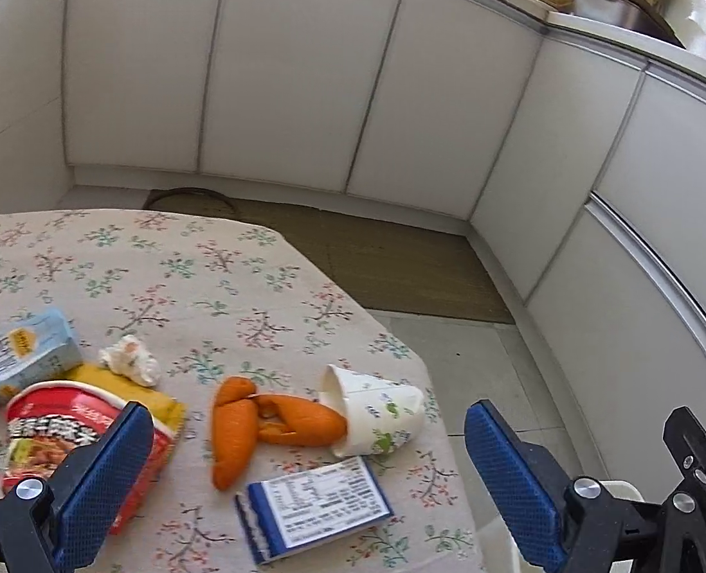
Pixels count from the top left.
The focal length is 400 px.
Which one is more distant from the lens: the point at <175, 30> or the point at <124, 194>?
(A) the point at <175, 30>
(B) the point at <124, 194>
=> B
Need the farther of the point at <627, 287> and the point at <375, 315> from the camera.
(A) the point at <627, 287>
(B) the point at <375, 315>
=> B
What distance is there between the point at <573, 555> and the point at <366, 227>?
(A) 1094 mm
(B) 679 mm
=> A
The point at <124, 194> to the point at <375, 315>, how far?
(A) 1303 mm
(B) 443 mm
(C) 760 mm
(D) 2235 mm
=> C
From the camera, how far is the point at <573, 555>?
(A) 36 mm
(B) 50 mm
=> B
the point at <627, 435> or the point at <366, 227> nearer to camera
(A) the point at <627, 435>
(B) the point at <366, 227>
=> A
